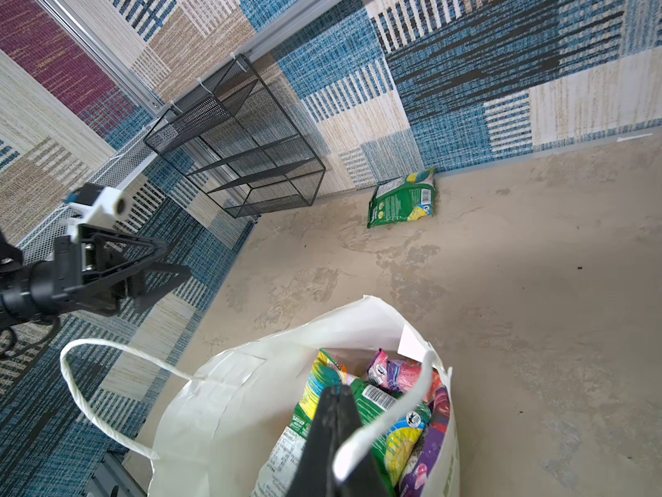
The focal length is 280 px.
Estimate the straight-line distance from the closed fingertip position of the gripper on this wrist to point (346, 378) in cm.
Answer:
19.6

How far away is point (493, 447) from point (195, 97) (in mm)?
841

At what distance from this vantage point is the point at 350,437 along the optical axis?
0.231ft

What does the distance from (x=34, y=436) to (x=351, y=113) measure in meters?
0.938

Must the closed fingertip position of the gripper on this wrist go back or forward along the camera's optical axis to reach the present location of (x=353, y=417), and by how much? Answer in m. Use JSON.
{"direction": "back", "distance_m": 0.017}

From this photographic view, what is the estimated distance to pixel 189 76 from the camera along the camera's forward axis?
0.686 meters

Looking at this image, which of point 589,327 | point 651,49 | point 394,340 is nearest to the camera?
point 394,340

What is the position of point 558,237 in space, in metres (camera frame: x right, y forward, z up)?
(0.337, 0.407, 0.015)

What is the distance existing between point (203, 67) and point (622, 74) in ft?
2.593

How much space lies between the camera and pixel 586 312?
0.342 metres

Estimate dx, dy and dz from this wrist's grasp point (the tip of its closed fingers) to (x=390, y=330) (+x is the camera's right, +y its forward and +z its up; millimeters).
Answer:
(52, 151, -18)

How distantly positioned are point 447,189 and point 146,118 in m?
0.827

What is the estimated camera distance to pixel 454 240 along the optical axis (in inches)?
19.78

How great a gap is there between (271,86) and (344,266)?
1.383ft

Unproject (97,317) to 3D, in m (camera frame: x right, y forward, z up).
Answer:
(-0.570, 0.690, -0.156)

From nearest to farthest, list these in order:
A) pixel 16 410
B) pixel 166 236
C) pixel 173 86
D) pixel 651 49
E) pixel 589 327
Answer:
pixel 589 327 < pixel 651 49 < pixel 16 410 < pixel 173 86 < pixel 166 236

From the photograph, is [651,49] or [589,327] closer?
[589,327]

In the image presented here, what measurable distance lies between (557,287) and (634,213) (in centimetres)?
14.4

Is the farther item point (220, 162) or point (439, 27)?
point (220, 162)

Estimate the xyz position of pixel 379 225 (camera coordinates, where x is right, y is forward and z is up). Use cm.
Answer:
(10.6, 61.2, 4.8)

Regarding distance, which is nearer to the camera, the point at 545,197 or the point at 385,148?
the point at 545,197

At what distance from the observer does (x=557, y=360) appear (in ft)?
1.086

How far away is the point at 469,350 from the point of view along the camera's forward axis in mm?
387

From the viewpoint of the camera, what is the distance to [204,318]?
80.3 centimetres

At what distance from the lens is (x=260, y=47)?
530 millimetres

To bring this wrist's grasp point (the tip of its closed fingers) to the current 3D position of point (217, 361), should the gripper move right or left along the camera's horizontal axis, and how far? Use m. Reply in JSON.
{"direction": "left", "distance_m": 0.109}

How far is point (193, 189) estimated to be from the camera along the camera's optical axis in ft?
2.909
